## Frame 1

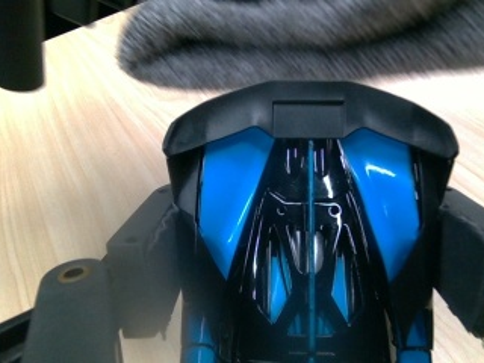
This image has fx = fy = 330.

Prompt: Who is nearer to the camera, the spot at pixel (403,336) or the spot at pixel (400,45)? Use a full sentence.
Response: The nearer to the camera, of the spot at pixel (403,336) and the spot at pixel (400,45), is the spot at pixel (403,336).

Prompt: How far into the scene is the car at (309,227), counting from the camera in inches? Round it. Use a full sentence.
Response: Seen from the camera, the car at (309,227) lies at a depth of 3 inches.

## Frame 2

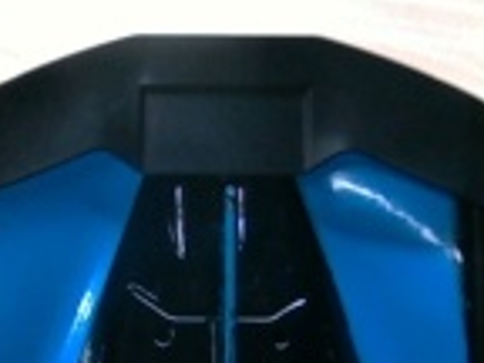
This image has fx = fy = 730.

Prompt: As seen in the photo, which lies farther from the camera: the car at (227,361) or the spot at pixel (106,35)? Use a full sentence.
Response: Between the car at (227,361) and the spot at pixel (106,35), the object deeper in the scene is the spot at pixel (106,35).

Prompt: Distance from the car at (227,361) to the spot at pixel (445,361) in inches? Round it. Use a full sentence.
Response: In the real scene, the spot at pixel (445,361) and the car at (227,361) are separated by 1 inch, point to point.

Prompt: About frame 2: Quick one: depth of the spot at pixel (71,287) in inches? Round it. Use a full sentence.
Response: The range from the camera to the spot at pixel (71,287) is 3 inches.

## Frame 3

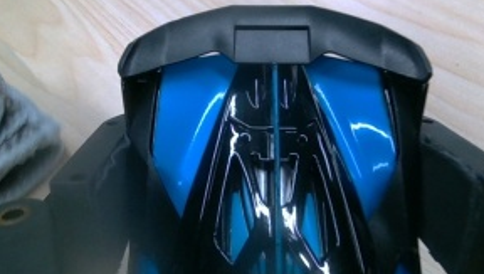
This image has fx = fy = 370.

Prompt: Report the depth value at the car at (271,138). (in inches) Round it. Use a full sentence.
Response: From the lens, the car at (271,138) is about 3 inches away.

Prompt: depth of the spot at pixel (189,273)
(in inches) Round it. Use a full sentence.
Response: Relative to the camera, the spot at pixel (189,273) sits at a depth of 3 inches.

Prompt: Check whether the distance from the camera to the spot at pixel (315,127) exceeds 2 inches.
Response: Yes.

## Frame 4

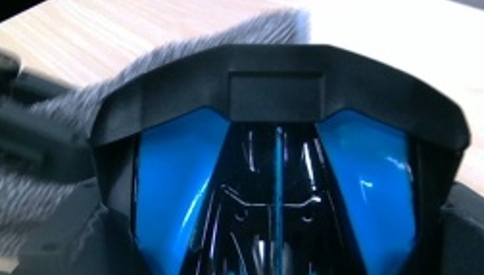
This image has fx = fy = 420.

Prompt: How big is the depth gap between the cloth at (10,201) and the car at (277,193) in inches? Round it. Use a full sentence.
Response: The depth gap between the car at (277,193) and the farther cloth at (10,201) is 2 inches.

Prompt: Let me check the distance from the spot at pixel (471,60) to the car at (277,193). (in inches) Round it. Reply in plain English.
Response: Straight-line distance, the spot at pixel (471,60) to the car at (277,193): 13 inches.

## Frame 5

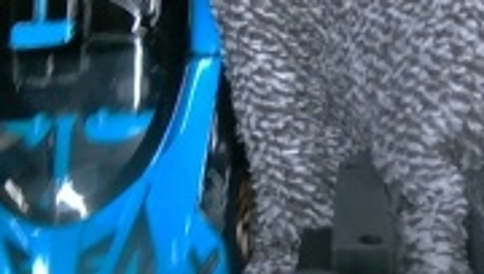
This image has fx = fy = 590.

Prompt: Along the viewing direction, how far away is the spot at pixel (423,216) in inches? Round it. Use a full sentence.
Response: The spot at pixel (423,216) has a depth from the camera of 3 inches.

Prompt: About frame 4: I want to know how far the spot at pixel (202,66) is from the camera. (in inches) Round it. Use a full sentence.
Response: Measured from the camera, the spot at pixel (202,66) is 3 inches away.

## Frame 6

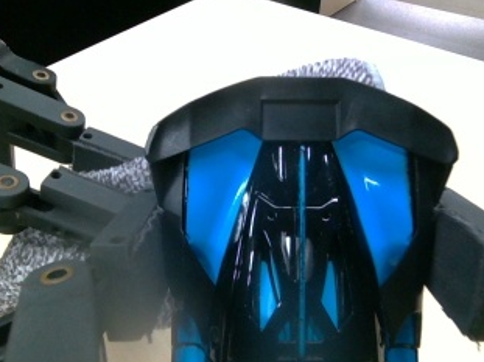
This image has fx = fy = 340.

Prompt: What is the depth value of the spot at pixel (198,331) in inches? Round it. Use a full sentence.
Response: The spot at pixel (198,331) is at a depth of 3 inches.

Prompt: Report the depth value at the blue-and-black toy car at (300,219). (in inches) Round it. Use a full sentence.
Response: The blue-and-black toy car at (300,219) has a depth from the camera of 3 inches.

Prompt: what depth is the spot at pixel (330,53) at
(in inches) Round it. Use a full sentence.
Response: Seen from the camera, the spot at pixel (330,53) lies at a depth of 15 inches.

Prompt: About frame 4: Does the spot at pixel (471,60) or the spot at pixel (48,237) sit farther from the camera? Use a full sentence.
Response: Of the spot at pixel (471,60) and the spot at pixel (48,237), the one sitting further away is the spot at pixel (471,60).

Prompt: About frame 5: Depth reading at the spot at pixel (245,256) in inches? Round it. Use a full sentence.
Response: The spot at pixel (245,256) is at a depth of 4 inches.

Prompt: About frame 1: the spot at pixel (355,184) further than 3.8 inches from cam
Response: No.

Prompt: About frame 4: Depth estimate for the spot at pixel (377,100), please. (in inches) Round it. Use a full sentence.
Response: The camera's distance to the spot at pixel (377,100) comes out to 3 inches.

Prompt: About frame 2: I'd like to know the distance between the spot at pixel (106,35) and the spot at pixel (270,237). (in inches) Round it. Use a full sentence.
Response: The spot at pixel (106,35) and the spot at pixel (270,237) are 8 inches apart.

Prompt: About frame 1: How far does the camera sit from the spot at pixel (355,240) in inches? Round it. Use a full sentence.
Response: The camera is separated from the spot at pixel (355,240) by 3 inches.

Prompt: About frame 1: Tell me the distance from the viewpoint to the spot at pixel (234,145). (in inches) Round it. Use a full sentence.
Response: The spot at pixel (234,145) lies at roughly 3 inches from the camera.

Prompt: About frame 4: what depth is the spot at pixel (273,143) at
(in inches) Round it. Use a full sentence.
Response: From the lens, the spot at pixel (273,143) is about 3 inches away.

